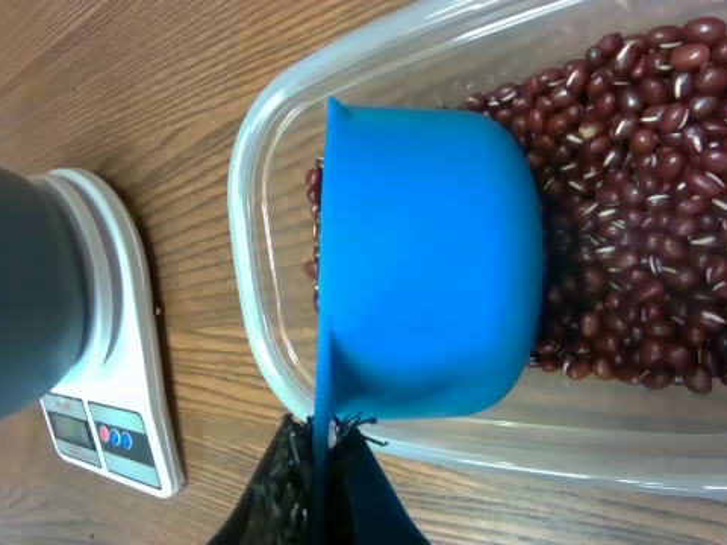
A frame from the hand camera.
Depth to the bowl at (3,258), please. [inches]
9.0 in.

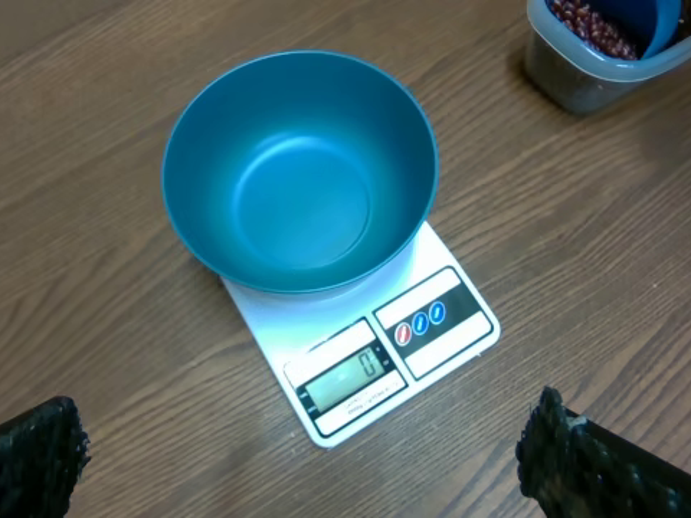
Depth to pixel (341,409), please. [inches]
12.3 in.

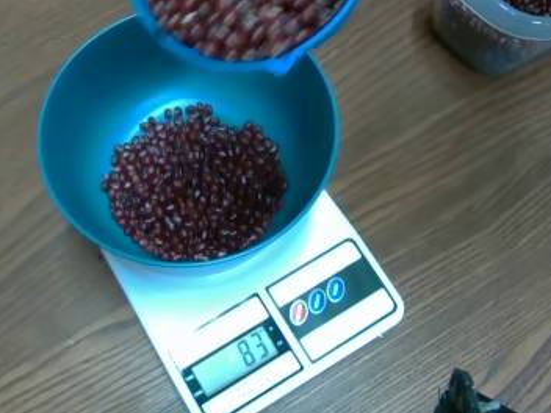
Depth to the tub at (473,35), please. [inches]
15.7 in.

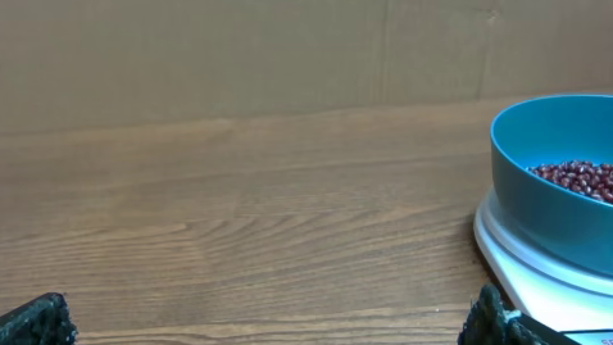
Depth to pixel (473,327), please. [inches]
4.0 in.

